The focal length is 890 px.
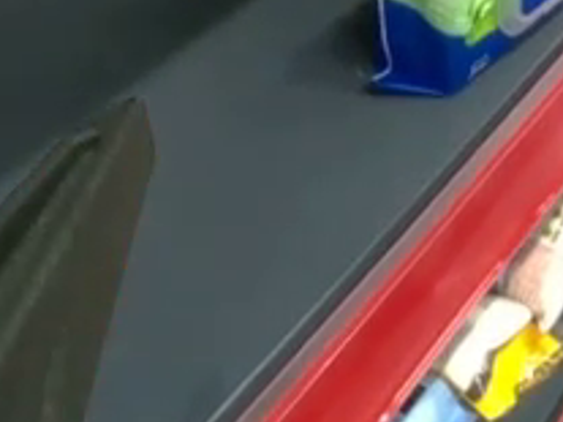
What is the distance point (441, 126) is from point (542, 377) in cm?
46.1

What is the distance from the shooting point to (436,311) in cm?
31.4

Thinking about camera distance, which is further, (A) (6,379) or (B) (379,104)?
(B) (379,104)

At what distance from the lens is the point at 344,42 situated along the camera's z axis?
38.6cm

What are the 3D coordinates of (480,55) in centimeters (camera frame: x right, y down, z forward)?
(7.9, -6.2, 34.6)

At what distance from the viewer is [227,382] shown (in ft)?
0.897

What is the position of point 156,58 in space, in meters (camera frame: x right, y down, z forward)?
(-0.053, -0.066, 0.399)

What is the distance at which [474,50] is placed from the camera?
340mm

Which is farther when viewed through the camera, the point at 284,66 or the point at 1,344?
the point at 284,66

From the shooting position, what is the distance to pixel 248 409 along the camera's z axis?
0.879ft

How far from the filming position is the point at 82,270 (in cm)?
10.9

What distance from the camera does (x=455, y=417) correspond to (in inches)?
27.52

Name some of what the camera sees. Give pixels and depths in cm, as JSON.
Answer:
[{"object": "grey shelf board", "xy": [276, 178], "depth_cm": 33.2}]

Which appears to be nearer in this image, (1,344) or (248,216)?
(1,344)

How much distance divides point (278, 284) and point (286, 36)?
142 mm

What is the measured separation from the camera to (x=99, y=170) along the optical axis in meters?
0.115

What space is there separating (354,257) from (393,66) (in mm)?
96

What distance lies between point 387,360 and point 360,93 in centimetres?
11.3
